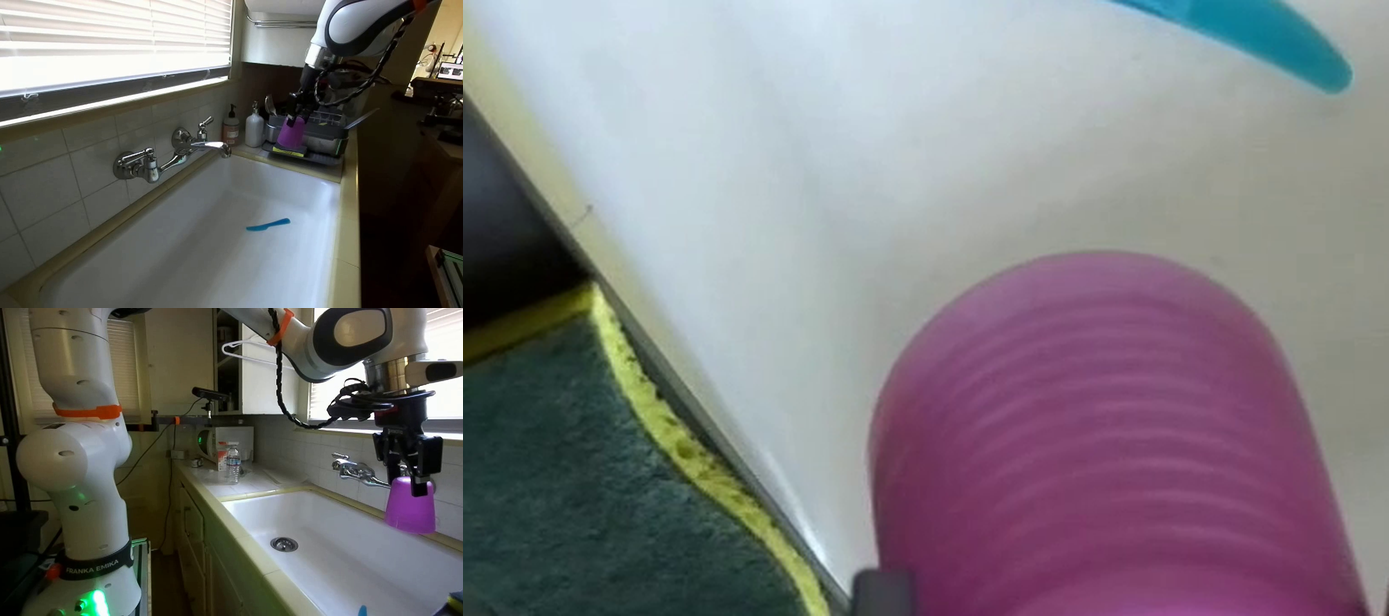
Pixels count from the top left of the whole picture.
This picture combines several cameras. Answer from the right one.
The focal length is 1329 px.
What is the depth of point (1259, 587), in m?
0.15
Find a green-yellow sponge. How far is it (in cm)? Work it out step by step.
Position in the image: (581, 517)
Edges: (488, 606), (701, 440)
Size in the image = √((701 − 488)² + (606 − 440)²) = 270 px
Real size ≈ 6.8 cm
Depth = focal length × real size ÷ size in the image = 1329 × 6.8 ÷ 270 = 33.5 cm
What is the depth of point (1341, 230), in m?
0.53
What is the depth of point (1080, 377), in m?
0.17
